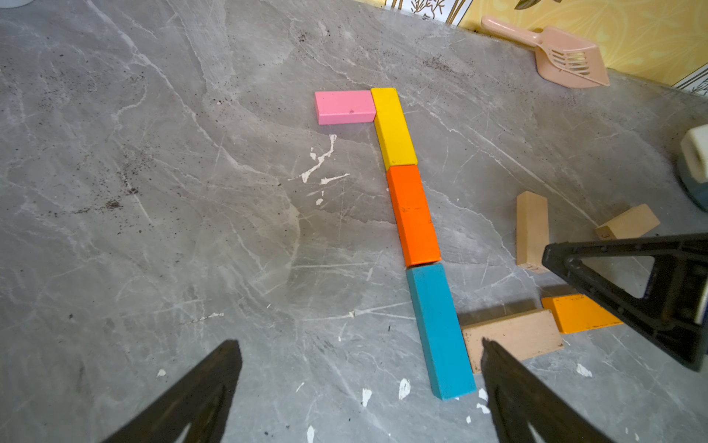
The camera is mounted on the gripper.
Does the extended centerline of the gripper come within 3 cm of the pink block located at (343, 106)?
no

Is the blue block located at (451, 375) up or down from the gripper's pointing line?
down

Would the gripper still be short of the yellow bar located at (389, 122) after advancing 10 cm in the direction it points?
yes

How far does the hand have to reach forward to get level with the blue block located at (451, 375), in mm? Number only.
51

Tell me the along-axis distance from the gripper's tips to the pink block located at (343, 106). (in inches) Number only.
8.2

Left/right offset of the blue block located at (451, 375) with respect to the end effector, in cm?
right 7.0

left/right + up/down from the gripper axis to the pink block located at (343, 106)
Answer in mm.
left 13 and up 66

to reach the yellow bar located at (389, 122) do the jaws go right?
yes

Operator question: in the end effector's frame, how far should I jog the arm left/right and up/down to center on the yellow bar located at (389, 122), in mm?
right 35 and up 52

